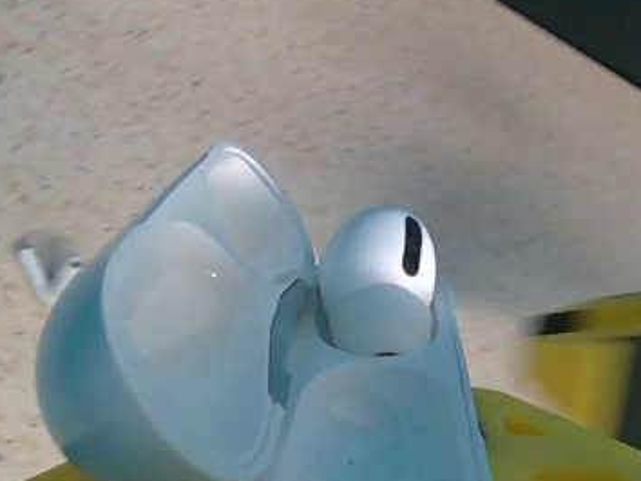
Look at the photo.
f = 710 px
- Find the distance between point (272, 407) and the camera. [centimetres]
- Approximately 7.0 centimetres.
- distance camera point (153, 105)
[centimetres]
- I'd estimate 34.7 centimetres.
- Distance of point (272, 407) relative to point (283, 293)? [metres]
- About 0.017 metres, straight-line.
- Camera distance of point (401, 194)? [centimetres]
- About 41.9 centimetres.
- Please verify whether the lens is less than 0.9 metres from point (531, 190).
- Yes.
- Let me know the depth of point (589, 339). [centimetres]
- It's about 22.3 centimetres away.
